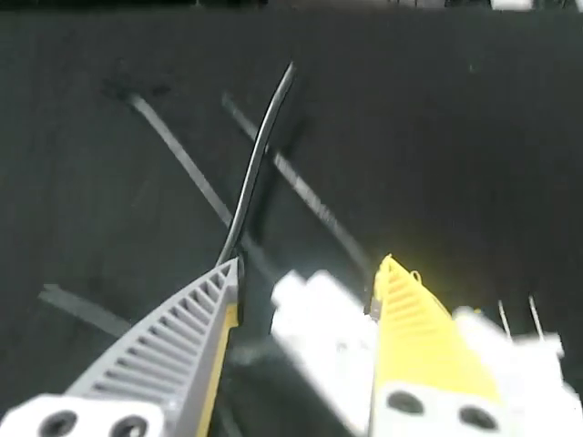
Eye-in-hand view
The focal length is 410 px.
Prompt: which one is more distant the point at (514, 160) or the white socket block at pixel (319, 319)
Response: point at (514, 160)

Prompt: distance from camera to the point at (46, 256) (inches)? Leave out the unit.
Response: 6.3

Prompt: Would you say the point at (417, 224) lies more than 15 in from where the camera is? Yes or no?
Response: No.

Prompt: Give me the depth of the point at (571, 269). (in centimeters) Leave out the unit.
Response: 16.0

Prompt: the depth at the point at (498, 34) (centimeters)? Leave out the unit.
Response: 19.4

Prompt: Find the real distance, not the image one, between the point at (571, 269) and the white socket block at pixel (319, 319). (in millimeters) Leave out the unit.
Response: 100

